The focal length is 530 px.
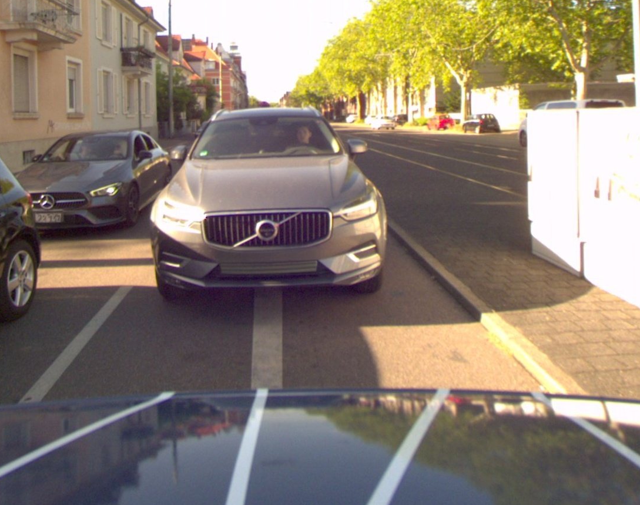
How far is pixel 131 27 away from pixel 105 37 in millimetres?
4576

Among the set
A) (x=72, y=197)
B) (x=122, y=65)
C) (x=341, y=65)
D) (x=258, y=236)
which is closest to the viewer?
(x=258, y=236)

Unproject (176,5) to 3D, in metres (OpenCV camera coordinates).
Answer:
(-10.01, -16.81, 33.68)

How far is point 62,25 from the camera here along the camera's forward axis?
16763 millimetres

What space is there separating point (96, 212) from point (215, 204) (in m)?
3.52

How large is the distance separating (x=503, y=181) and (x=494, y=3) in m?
21.7

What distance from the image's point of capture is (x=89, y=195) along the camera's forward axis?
272 inches

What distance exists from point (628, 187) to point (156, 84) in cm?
3258

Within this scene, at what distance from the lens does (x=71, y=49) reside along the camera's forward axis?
17758 millimetres

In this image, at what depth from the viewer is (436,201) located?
31.7 ft

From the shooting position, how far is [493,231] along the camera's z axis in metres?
7.29

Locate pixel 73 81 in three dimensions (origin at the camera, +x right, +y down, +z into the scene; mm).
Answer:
(-9518, -6371, 18876)

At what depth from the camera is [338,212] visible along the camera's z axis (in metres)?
4.13

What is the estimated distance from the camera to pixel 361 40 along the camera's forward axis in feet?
230

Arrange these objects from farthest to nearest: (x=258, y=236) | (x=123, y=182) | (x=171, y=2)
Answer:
(x=171, y=2) → (x=123, y=182) → (x=258, y=236)

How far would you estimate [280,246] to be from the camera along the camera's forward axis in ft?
12.9

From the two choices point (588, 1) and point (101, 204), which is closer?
point (101, 204)

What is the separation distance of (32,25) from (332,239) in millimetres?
12933

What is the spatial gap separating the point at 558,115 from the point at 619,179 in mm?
18000

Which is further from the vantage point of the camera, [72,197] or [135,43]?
[135,43]

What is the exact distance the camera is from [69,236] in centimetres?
688

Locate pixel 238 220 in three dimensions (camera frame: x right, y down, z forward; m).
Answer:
(-0.60, -0.23, 3.91)

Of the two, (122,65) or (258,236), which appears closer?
(258,236)
